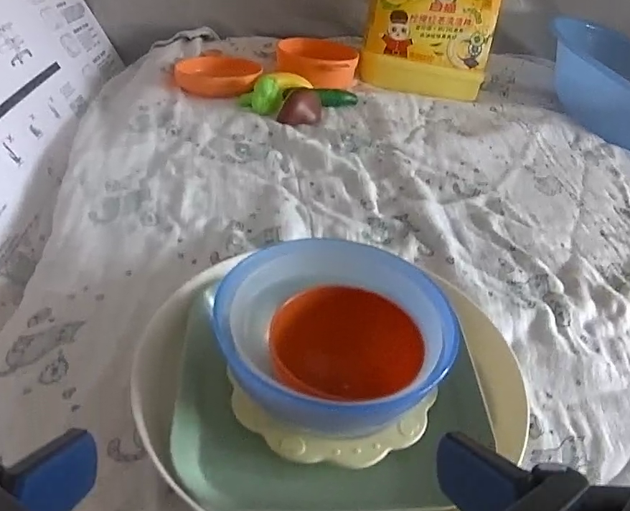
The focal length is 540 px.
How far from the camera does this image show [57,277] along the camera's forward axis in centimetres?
30.1

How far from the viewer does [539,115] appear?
0.606 metres

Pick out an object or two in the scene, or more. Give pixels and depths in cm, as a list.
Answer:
- cream round plate (511, 375): 25.1 cm
- yellow scalloped dish (331, 450): 21.1 cm
- cat-print cloth (511, 218): 41.4 cm
- pale green square plate (216, 455): 21.3 cm
- orange bowl (346, 347): 23.4 cm
- blue bowl (331, 403): 18.9 cm

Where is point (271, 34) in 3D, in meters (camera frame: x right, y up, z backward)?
(-0.055, 0.314, -0.706)

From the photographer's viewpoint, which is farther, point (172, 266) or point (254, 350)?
point (172, 266)

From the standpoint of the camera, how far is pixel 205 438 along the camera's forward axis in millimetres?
219

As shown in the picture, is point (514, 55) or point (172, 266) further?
point (514, 55)

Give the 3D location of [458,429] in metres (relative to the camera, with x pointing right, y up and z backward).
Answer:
(0.067, -0.078, -0.229)

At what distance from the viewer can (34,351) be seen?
0.256 meters

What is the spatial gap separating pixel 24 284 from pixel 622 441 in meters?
0.378

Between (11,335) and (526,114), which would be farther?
(526,114)

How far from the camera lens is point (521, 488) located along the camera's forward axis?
100mm

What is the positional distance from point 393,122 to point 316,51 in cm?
16.6

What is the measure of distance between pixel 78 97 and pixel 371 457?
0.491m

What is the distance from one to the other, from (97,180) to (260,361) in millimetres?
251

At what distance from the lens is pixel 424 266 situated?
0.347 meters

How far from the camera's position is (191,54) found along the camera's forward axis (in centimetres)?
60.1

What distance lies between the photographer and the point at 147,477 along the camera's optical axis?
20.4 centimetres
